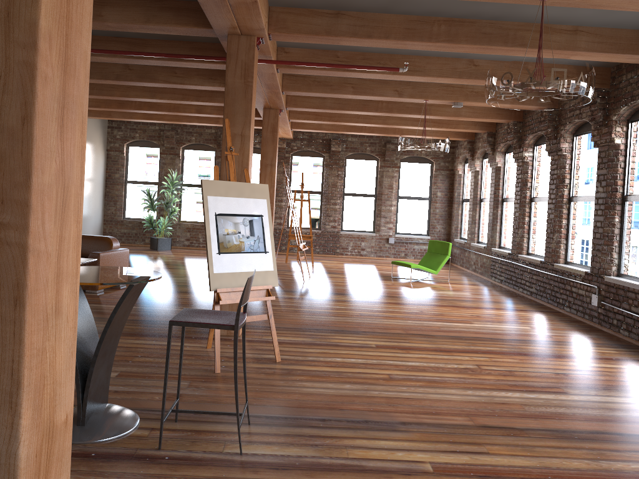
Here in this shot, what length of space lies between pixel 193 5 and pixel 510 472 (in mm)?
4953

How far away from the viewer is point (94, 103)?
11407mm

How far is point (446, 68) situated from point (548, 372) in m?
3.96

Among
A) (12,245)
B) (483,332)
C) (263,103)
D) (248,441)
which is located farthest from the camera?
(263,103)

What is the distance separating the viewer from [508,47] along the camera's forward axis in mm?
5685

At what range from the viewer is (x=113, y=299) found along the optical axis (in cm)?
730

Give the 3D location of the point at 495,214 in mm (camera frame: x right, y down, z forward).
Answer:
(3677, 19, 11571)

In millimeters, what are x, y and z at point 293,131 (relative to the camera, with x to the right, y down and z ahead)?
(-694, -2200, 14813)

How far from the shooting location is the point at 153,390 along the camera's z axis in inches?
157

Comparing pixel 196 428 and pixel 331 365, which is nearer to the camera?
pixel 196 428

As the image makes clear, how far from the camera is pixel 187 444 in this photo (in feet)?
10.3

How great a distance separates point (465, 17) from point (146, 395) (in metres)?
4.59

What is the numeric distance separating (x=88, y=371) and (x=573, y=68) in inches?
149

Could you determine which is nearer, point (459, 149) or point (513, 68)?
point (513, 68)

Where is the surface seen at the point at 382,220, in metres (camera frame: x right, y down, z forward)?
(1.71, 0.18, 14.96)

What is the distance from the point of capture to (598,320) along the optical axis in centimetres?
723

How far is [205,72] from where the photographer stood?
853 centimetres

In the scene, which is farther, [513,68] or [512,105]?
[512,105]

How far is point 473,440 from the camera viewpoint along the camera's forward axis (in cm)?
343

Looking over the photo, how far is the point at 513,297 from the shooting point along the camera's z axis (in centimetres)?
938

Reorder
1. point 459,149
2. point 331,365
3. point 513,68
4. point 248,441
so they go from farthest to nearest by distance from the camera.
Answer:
point 459,149
point 331,365
point 513,68
point 248,441

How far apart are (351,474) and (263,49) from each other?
181 inches

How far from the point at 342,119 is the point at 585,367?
7.43 m
